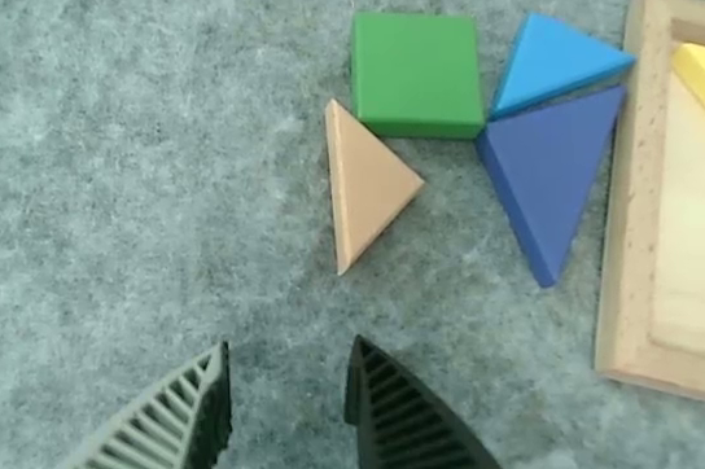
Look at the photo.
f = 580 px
Guess how far the green square is from the lens. [mm]
162
Give your best guess for how wide the green square is. [mm]
35
What distance separates the tan triangle at (375, 184) from the wooden tray at (653, 319) in mm?
85
